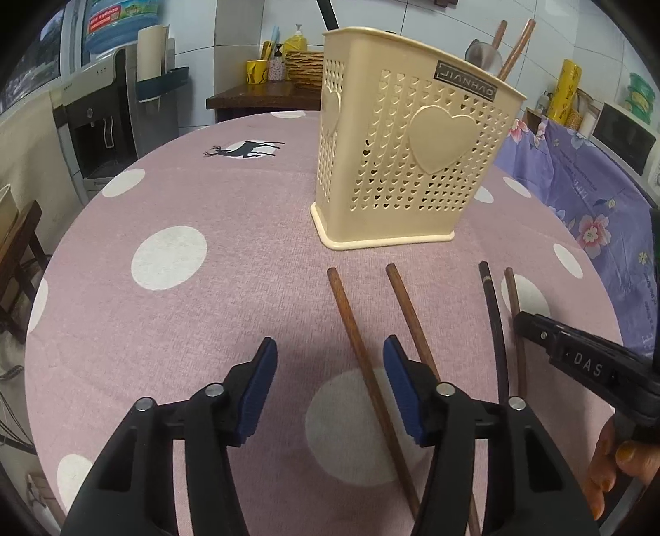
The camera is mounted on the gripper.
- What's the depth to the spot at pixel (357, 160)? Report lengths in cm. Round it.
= 14
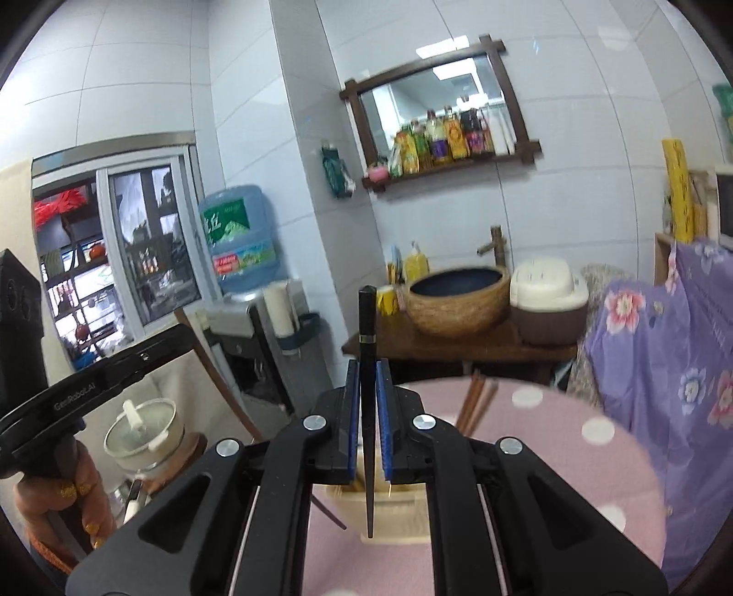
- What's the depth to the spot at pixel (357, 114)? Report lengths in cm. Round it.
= 111
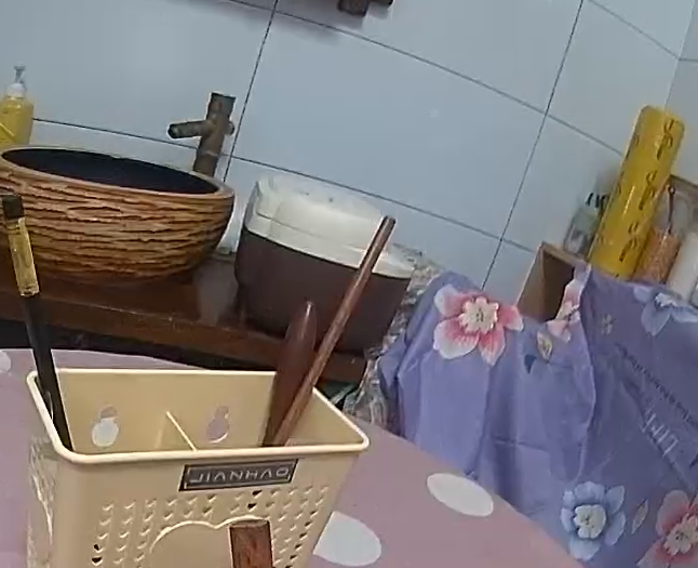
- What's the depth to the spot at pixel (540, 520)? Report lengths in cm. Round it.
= 90
